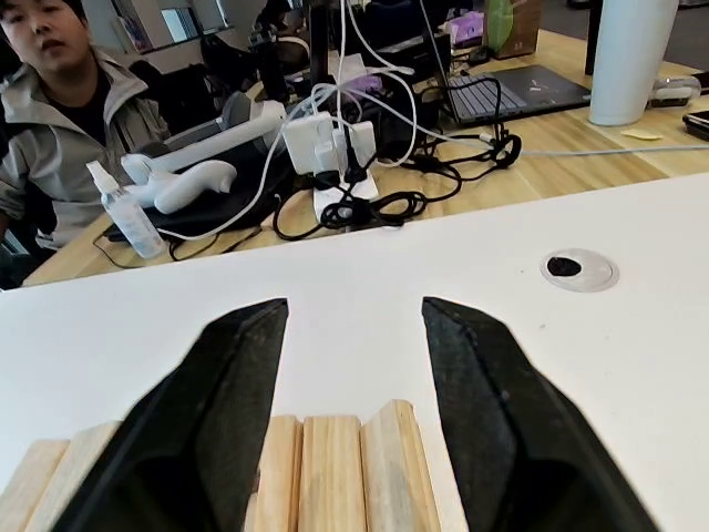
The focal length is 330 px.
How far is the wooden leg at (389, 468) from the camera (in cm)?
18.9
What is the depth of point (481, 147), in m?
0.527
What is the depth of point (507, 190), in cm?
42.6
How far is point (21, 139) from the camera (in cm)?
77.4
